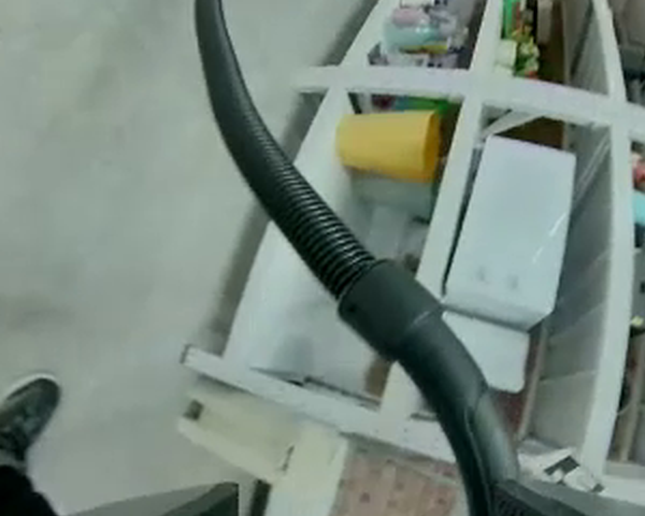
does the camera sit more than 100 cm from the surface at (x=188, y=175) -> No
